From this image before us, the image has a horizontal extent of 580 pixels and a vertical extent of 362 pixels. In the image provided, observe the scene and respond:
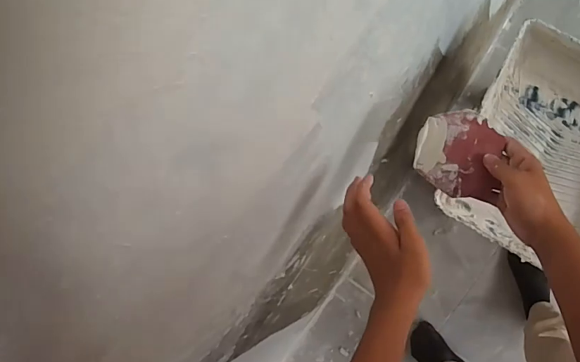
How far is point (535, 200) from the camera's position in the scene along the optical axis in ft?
1.243

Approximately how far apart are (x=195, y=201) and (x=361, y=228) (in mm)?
195

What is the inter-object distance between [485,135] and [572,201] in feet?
0.937

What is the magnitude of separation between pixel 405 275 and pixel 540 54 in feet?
1.661

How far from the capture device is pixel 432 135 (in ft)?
1.587

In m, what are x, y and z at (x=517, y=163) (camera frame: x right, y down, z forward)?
(0.247, -0.018, 0.425)

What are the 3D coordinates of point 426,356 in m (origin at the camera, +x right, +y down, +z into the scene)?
(0.369, 0.493, 1.091)

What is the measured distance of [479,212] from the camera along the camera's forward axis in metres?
0.650

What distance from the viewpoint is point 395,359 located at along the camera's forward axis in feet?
1.263

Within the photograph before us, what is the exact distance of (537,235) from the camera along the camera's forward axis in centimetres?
38.1

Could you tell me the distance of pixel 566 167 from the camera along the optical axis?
60.5 centimetres

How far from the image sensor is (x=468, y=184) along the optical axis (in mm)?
465

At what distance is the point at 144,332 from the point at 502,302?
95.6cm

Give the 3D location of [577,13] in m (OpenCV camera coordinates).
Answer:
(0.829, -0.497, 0.991)

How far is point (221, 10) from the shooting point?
23.8cm

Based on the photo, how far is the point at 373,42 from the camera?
44.0cm
